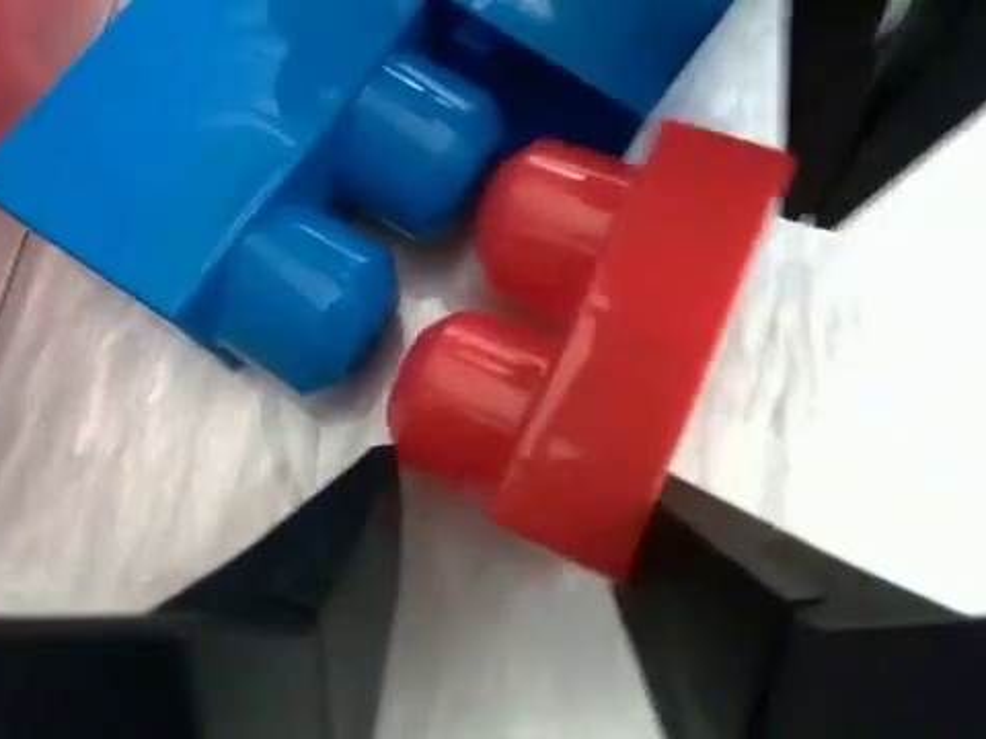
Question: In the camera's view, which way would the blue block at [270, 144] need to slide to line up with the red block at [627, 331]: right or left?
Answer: right

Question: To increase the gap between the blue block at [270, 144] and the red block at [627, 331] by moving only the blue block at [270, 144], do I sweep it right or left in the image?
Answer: left

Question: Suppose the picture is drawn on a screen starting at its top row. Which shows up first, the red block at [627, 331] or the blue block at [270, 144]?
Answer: the blue block

